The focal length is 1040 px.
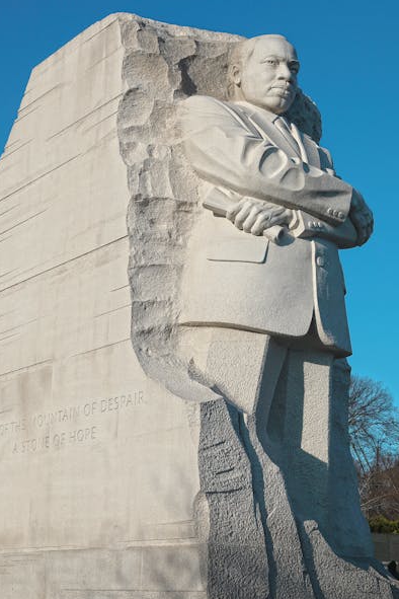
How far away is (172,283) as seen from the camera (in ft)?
24.2

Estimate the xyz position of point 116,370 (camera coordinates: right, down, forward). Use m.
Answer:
(-0.58, 0.50, 7.25)

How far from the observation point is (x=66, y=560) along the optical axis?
7.31 meters

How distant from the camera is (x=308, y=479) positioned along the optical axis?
7.36 metres

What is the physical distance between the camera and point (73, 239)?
26.8ft

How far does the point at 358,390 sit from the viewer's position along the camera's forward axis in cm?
3418

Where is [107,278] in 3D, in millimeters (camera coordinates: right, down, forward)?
(-671, -156, 7586)

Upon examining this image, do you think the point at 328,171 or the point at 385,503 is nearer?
the point at 328,171

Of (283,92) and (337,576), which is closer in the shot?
(337,576)

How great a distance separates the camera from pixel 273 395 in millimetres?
7385

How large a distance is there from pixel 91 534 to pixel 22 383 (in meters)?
1.73

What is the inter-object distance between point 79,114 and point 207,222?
175 centimetres

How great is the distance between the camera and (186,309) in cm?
723

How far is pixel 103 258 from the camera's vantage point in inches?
302

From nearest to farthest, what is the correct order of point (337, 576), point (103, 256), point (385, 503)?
1. point (337, 576)
2. point (103, 256)
3. point (385, 503)

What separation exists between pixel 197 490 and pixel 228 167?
2.29 meters

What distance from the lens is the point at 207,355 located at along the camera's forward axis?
706 cm

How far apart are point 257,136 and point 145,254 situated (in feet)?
3.81

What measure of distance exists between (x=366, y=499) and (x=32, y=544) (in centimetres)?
2640

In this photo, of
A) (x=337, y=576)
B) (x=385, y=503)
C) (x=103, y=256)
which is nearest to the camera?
(x=337, y=576)

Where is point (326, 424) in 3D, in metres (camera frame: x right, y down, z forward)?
(0.91, 0.90, 7.46)

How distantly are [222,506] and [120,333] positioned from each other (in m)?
1.60

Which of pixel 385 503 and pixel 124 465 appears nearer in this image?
pixel 124 465
